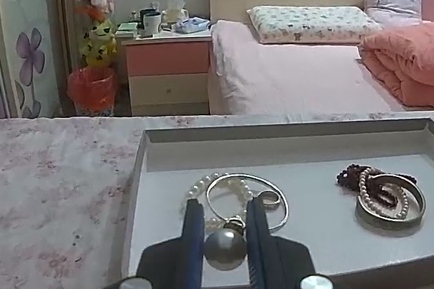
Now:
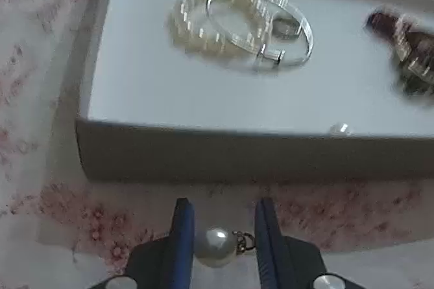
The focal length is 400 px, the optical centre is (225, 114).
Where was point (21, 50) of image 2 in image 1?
[79, 236]
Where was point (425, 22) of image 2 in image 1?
[390, 164]
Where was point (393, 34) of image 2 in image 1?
[358, 185]
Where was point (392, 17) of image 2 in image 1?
[358, 171]
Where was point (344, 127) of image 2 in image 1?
hidden
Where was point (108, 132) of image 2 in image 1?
out of view
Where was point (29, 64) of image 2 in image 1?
[86, 246]
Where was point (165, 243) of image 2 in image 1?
on the gripper
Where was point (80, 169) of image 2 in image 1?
out of view
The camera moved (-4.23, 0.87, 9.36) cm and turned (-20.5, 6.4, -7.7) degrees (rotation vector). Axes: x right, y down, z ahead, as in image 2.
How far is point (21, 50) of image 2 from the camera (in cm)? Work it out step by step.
In image 1: (79, 236)
Lens distortion: too large to triangulate
Estimated depth ~ 20.1 cm
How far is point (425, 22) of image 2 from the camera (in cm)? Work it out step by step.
In image 1: (390, 164)
Lens distortion: too large to triangulate
Estimated depth ~ 31.8 cm
